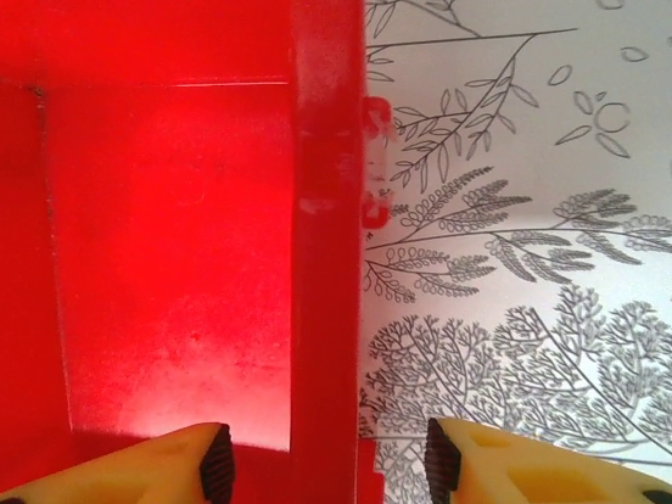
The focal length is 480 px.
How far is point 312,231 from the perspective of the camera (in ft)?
0.213

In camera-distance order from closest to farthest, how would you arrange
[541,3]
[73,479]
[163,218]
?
[73,479], [541,3], [163,218]

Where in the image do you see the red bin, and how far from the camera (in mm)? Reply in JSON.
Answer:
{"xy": [326, 212], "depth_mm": 64}

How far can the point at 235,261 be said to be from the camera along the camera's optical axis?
0.147m

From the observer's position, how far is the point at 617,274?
13.4 cm

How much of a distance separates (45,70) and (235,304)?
8.5 centimetres

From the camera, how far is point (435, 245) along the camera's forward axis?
0.460ft

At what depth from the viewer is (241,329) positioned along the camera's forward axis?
15.1 cm

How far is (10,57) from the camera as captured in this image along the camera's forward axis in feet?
0.379

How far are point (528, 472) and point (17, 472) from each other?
6.16 inches

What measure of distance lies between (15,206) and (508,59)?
0.148m

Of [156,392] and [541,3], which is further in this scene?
[156,392]

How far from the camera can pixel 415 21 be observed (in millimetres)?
131

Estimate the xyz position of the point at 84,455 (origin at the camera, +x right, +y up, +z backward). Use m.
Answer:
(-0.092, -0.074, -0.168)

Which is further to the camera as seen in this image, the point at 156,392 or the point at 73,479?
the point at 156,392

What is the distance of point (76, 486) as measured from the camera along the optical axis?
64mm

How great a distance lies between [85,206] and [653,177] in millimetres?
167

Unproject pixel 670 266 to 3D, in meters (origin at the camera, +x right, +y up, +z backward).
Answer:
(0.092, -0.004, -0.132)
